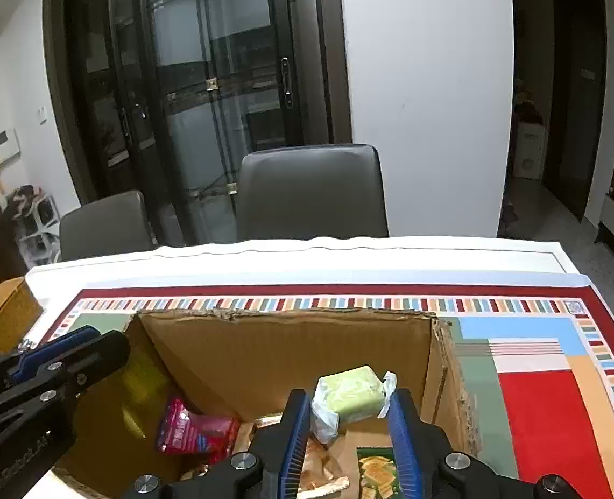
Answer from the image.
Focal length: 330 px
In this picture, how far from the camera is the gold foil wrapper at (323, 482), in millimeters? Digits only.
213

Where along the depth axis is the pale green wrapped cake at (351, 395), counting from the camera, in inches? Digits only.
4.4

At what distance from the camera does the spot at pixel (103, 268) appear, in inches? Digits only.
26.8

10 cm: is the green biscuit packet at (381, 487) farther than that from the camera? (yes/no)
yes

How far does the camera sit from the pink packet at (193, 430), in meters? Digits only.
0.245

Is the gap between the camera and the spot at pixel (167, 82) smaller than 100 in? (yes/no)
yes

